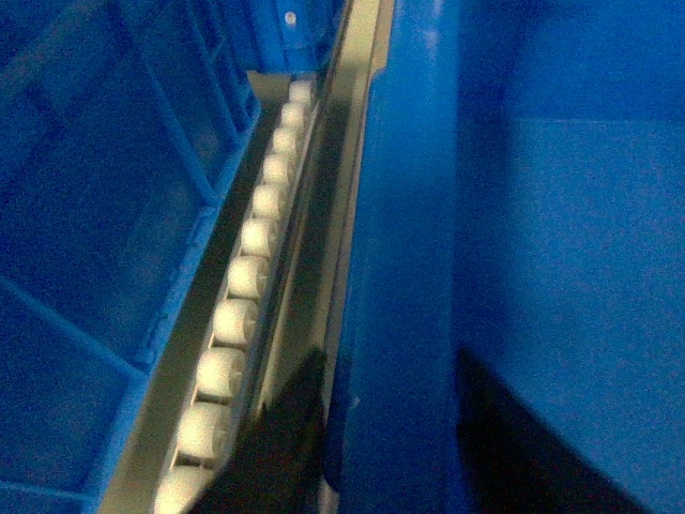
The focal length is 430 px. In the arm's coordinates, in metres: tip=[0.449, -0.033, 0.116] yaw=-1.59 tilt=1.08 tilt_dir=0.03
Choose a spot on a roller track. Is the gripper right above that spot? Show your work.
Roller track: pixel (241, 278)
Where the gripper would land: (391, 364)
Gap right in the picture ~ -0.106 m
Gap up in the picture ~ 0.123 m
Picture right, in the arm's axes = (cos(yaw), sin(yaw)) = (cos(-1.59), sin(-1.59)) = (-0.019, -1.000)
Picture up, in the arm's axes = (-sin(yaw), cos(yaw)) = (1.000, -0.019)
Move = gap right * picture right + gap up * picture up = -0.106 * (-0.019, -1.000) + 0.123 * (1.000, -0.019) = (0.125, 0.104) m
Target = tip + move = (0.449, -0.033) + (0.125, 0.104) = (0.574, 0.071) m
Distance to move = sqrt(0.125**2 + 0.104**2) = 0.163 m
Lined up (within 0.02 m)? 0.163 >= 0.02, so no
